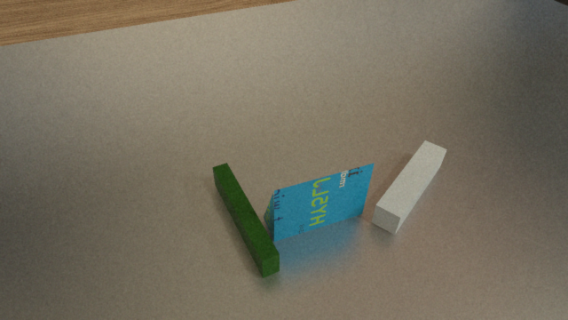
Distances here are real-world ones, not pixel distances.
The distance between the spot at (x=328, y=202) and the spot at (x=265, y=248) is 50 mm.
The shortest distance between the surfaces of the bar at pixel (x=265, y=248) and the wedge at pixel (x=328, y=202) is 6 mm.
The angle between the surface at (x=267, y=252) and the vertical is 90 degrees.
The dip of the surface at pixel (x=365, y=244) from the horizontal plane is 0 degrees.
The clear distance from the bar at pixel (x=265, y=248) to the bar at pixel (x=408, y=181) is 73 mm.
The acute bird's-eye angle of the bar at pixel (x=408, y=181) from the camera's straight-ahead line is 36 degrees.
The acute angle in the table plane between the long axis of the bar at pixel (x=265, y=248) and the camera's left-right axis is 63 degrees.
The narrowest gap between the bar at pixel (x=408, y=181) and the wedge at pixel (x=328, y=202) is 8 mm.
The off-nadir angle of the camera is 47 degrees.
